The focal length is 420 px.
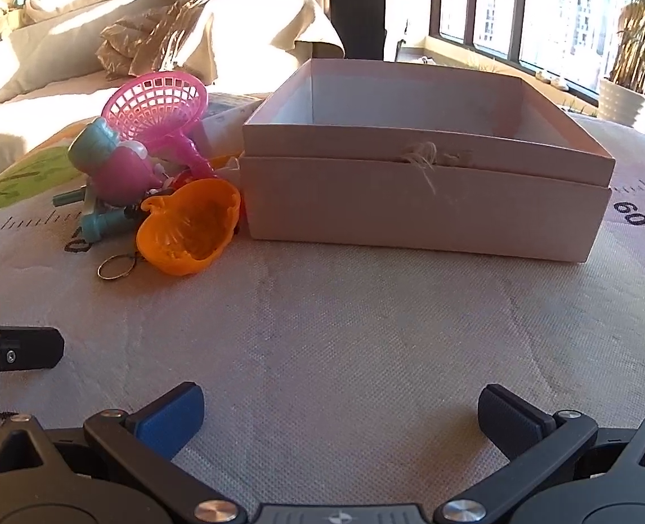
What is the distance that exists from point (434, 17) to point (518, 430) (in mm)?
4341

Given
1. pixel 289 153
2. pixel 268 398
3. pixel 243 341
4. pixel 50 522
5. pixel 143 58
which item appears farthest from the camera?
pixel 143 58

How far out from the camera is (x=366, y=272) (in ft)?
0.699

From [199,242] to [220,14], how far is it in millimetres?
827

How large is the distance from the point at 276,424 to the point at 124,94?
26.2 cm

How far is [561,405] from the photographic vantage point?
0.141 metres

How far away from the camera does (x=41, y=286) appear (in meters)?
0.212

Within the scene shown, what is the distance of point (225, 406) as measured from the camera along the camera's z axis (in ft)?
0.494

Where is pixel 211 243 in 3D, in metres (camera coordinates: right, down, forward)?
(-0.058, -0.010, 0.217)

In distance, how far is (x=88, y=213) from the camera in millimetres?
238

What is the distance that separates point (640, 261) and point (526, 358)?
13.5cm

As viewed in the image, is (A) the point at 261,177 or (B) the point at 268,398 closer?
(B) the point at 268,398

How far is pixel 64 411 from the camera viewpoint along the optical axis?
0.474 ft

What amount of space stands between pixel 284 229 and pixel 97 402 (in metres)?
0.132

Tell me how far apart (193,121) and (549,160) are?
22.3 cm

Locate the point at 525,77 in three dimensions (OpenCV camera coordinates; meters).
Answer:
(1.358, -1.283, 2.421)

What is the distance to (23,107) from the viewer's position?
0.982 m

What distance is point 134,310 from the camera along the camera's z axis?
0.194m

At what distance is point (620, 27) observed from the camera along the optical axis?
1332mm

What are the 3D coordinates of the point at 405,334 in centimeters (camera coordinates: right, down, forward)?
(3.6, 3.1, 17.8)

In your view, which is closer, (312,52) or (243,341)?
(243,341)

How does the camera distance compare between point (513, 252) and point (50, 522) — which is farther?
point (513, 252)

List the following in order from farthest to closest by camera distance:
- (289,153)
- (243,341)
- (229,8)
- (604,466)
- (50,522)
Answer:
(229,8) → (289,153) → (243,341) → (604,466) → (50,522)
